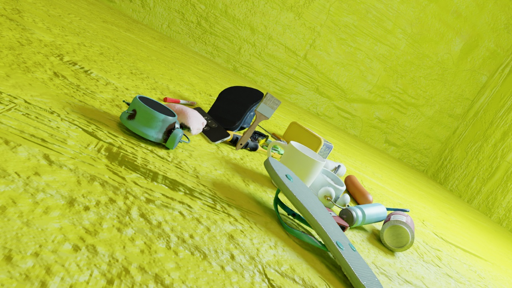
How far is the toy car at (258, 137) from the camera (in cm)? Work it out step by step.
Edges: (252, 133), (267, 140)
Actual size across the line of sight ≈ 4.2 cm
Apparent size = √((267 - 252)² + (140 - 133)²) = 17 px
Focal length ≈ 370 px
Depth = focal length · actual size / apparent size = 370 · 4.2 / 17 = 91.4 cm
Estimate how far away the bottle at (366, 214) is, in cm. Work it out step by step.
Edges: (340, 217), (386, 208)
Actual size across the line of sight ≈ 9.4 cm
Apparent size = √((386 - 340)² + (217 - 208)²) = 47 px
Depth = focal length · actual size / apparent size = 370 · 9.4 / 47 = 74.0 cm
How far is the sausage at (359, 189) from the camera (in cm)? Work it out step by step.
Edges: (346, 176), (368, 203)
Actual size across the line of sight ≈ 9.5 cm
Apparent size = √((368 - 346)² + (203 - 176)²) = 35 px
Depth = focal length · actual size / apparent size = 370 · 9.5 / 35 = 100.4 cm
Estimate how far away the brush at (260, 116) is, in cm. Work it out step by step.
Edges: (274, 97), (236, 149)
Actual size across the line of sight ≈ 14.2 cm
Apparent size = √((274 - 236)² + (149 - 97)²) = 64 px
Depth = focal length · actual size / apparent size = 370 · 14.2 / 64 = 82.1 cm
